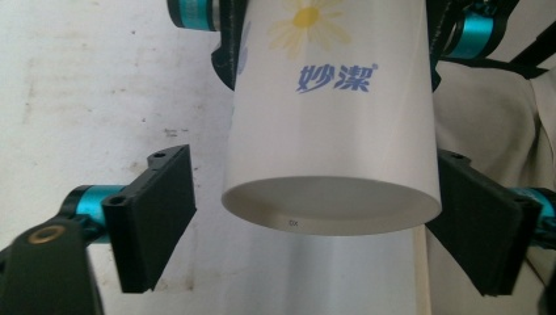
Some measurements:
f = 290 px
quick q: point (50, 131) under 0.1 meters from the cam? No
For this image, determine the depth of point (304, 46). I'd estimate 0.067 meters.
Which is farther away in this picture, point (182, 250) or point (316, 42)? That's point (182, 250).
What's the length of the vector from point (193, 67) to point (182, 250)? Roughly 0.125 meters in a straight line.
Need depth of point (193, 67) from the camera. 0.204 meters from the camera.
What distance separates point (317, 255) from the camera? 0.181 meters or so.
